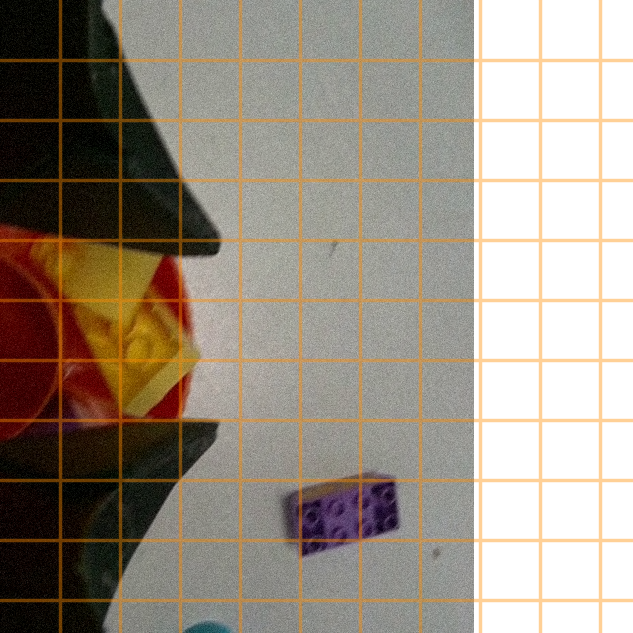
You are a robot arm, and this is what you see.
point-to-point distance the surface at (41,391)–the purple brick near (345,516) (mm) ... 198
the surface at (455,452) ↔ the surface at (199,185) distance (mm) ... 228
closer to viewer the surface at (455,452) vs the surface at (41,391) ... surface at (41,391)
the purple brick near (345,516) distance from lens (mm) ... 292
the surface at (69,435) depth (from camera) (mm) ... 113
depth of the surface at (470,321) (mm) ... 335
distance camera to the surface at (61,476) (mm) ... 74
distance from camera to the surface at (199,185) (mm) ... 292
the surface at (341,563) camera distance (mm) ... 312
